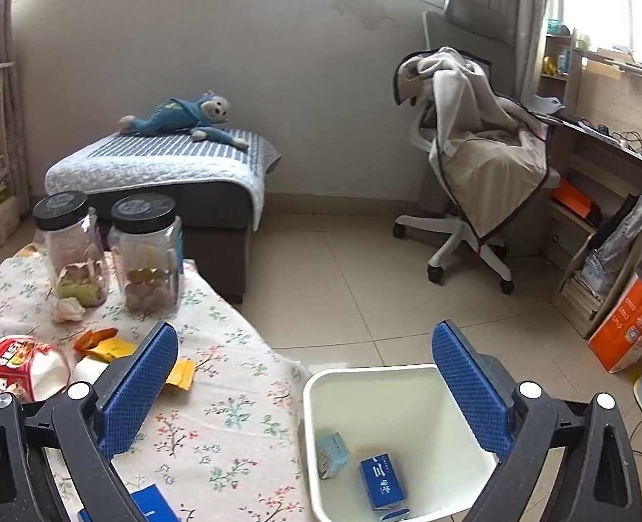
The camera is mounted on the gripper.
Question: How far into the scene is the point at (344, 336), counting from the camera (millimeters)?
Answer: The camera is 820 mm from the point at (344, 336).

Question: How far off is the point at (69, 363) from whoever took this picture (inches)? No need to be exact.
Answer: Roughly 12 in.

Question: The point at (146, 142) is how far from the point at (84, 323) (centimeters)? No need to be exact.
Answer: Somewhere around 60 cm.

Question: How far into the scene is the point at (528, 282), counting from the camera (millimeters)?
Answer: The camera is 1189 mm from the point at (528, 282).

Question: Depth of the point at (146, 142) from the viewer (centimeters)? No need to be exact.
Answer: Around 75 cm.

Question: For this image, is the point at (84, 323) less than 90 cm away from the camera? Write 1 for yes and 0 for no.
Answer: 1

